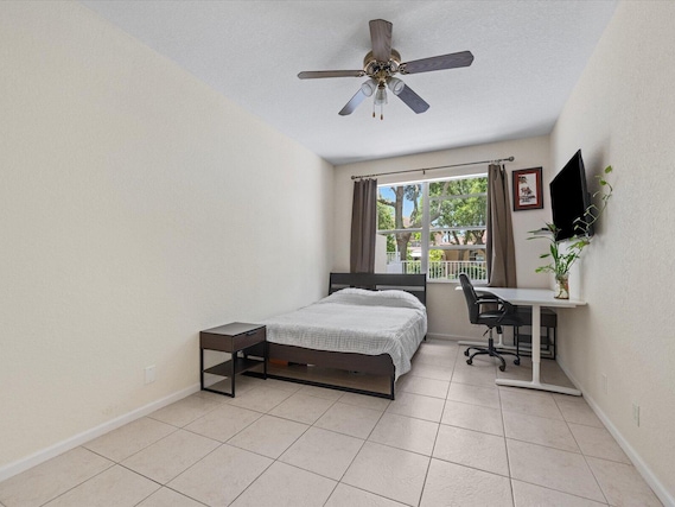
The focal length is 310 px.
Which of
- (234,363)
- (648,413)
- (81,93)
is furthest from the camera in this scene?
(234,363)

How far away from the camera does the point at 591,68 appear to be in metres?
2.44

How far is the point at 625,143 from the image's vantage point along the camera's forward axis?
6.12 feet

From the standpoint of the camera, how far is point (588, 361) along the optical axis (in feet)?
8.12

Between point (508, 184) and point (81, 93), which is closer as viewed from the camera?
point (81, 93)

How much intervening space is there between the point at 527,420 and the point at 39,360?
3153 mm

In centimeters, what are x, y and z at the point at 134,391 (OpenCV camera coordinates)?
(-147, 100, 224)

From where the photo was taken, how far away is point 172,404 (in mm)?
2482

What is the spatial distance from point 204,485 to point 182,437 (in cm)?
55

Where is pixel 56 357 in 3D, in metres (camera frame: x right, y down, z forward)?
(-1.67, 0.62, 1.83)

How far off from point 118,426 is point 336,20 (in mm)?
3130

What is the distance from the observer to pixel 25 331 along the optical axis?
1.71 metres

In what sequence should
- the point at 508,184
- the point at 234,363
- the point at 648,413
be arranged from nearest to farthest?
the point at 648,413
the point at 234,363
the point at 508,184

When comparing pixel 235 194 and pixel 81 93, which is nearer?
pixel 81 93

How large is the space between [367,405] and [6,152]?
9.16 feet

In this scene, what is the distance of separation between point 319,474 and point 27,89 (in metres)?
2.67

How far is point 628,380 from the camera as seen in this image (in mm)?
1830

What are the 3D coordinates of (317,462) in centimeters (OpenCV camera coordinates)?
(-11, 119, 176)

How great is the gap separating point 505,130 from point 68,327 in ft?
15.3

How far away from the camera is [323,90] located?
2.92m

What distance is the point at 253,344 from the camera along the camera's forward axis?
285cm

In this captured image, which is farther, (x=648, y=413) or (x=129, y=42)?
(x=129, y=42)

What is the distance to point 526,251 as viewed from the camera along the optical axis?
13.5 feet
